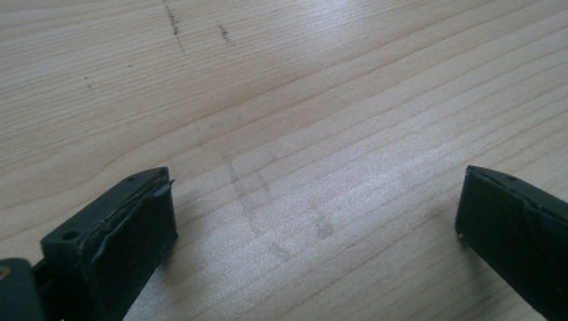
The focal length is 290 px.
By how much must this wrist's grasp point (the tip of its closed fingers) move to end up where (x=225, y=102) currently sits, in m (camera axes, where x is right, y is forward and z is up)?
(-0.034, 0.006, 0.032)

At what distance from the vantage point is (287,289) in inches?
3.49

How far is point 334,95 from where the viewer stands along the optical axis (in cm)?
12.1

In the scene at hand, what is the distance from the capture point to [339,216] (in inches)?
3.88

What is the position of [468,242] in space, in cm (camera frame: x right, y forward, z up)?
(5.8, 9.0, -2.6)

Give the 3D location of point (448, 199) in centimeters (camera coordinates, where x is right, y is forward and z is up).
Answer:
(5.7, 10.1, -1.4)

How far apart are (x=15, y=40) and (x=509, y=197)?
0.667 feet

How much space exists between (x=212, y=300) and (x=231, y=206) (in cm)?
3.0

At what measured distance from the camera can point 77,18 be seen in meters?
0.144

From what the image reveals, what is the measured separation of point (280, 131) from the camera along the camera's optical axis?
0.372ft

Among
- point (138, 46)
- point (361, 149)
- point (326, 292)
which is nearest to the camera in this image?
point (326, 292)

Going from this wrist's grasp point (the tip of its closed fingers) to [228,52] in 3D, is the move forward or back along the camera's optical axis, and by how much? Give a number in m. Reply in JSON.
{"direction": "forward", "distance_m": 0.019}

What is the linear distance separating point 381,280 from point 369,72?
0.276 ft

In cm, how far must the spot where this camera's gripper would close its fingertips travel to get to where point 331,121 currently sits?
2.5

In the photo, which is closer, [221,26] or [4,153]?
[4,153]

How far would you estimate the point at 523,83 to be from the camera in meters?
0.123

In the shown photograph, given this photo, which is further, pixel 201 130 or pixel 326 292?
pixel 201 130

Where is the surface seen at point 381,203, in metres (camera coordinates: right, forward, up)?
(0.033, 0.101, -0.015)

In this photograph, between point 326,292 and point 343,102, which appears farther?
point 343,102

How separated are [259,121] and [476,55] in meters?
0.103

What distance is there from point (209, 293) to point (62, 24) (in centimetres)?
14.8

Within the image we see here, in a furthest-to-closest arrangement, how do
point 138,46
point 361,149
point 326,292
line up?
point 138,46, point 361,149, point 326,292

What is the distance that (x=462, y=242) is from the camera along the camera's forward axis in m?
0.095

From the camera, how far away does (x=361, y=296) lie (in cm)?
8.8

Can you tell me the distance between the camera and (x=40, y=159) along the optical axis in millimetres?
109

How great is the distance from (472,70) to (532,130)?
0.113 feet

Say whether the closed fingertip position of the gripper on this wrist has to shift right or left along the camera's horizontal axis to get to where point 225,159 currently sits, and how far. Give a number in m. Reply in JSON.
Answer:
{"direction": "left", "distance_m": 0.031}
